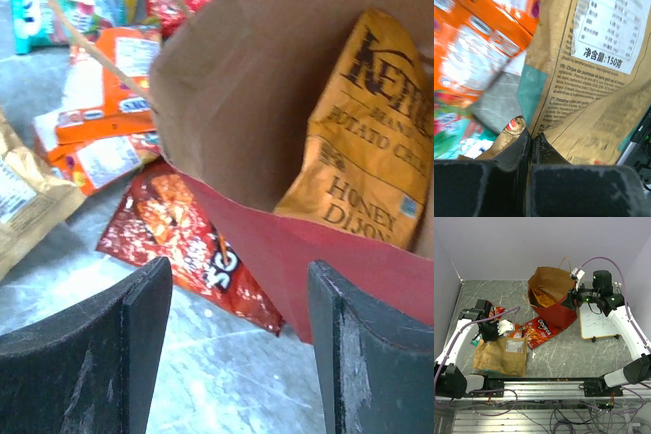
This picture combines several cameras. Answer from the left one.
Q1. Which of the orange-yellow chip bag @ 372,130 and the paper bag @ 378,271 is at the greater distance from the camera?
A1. The orange-yellow chip bag is the more distant one.

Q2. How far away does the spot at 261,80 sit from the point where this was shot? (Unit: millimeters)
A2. It's about 328 mm away.

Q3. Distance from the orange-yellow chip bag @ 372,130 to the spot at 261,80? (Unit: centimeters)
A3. Somewhere around 12.8 cm.

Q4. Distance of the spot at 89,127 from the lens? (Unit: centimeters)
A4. Approximately 47.1 cm.

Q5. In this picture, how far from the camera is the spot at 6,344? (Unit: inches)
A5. Its depth is about 2.9 in.

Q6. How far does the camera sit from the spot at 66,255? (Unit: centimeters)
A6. Approximately 48.0 cm.

